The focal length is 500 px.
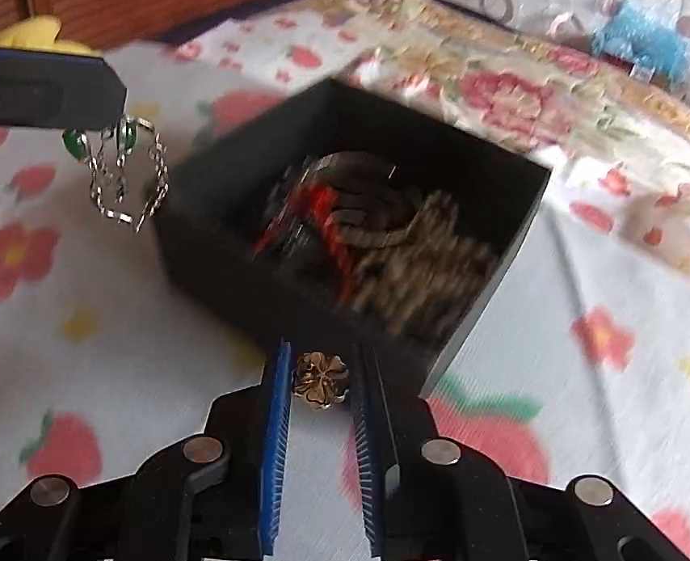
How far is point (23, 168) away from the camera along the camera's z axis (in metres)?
0.267

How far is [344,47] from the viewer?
0.982 metres

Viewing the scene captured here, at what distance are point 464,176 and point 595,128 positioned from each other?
34.31 inches

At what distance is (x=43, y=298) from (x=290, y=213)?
126 mm

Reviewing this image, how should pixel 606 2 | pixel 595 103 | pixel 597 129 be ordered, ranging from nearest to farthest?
pixel 597 129 < pixel 595 103 < pixel 606 2

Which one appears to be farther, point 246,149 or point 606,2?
point 606,2

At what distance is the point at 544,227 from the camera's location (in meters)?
0.266

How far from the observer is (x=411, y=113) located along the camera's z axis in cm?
23.2

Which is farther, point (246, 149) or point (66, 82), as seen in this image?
point (246, 149)

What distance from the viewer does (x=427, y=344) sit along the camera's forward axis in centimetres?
18.1

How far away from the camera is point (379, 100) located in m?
0.238

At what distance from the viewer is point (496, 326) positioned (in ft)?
0.720

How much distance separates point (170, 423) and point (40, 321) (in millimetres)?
83

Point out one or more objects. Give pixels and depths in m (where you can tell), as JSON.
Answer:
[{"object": "gold clover-shaped charm", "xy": [321, 377], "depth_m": 0.126}, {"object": "open black jewelry box", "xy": [517, 204]}]

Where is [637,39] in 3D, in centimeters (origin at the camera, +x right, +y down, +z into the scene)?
(111.4, -86.7, 147.1)

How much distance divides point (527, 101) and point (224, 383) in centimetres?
98.5

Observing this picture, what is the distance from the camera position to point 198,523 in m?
0.070

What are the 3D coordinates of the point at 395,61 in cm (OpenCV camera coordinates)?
(11.4, -47.2, 100.7)
